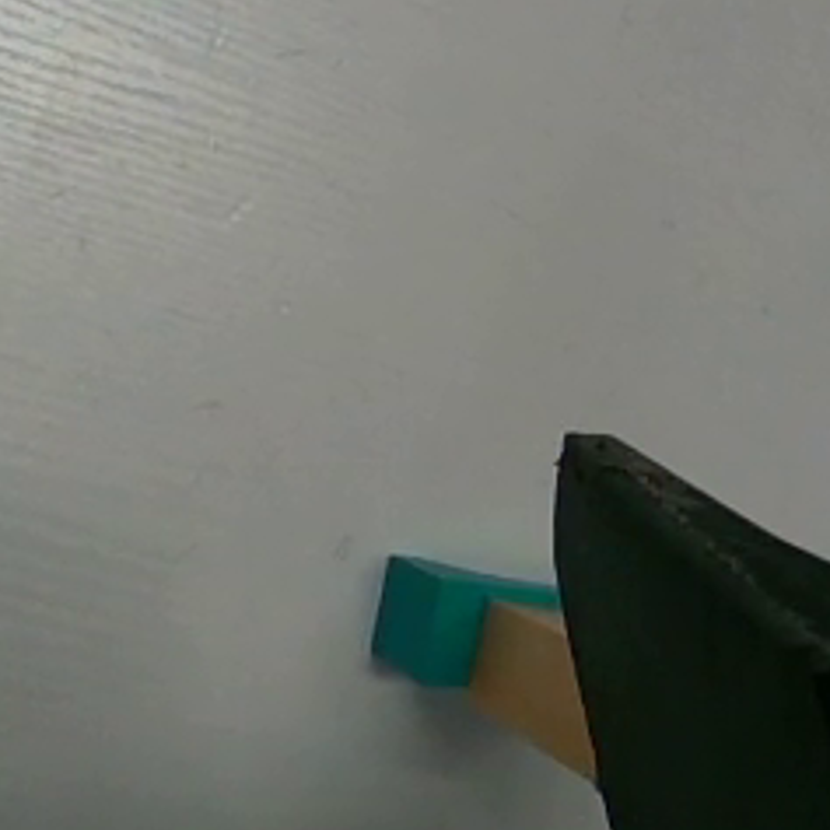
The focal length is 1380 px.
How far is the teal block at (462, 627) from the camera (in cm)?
32.0
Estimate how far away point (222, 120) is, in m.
0.311
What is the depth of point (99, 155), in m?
0.301
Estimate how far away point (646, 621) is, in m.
0.116
